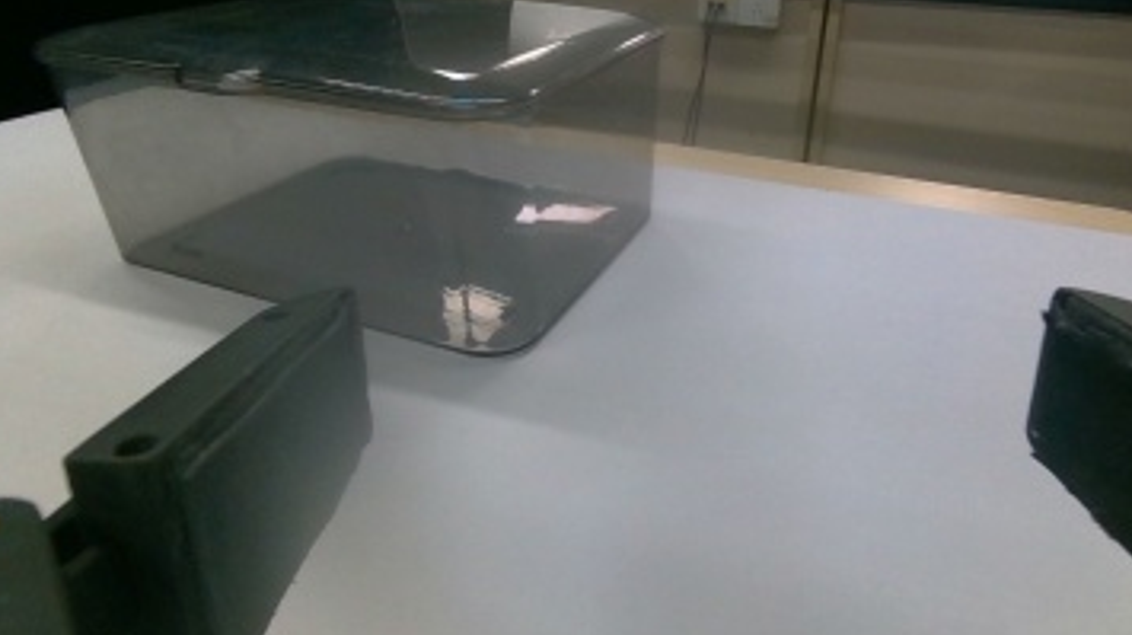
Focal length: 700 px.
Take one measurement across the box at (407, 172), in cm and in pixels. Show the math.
Physical size ≈ 25.5 cm
Endpoints: (81, 152), (651, 187)
Size in pixels = √((651 - 81)² + (187 - 152)²) = 571 px
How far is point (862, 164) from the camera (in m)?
1.53
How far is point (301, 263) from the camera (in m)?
0.28
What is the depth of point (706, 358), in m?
0.27
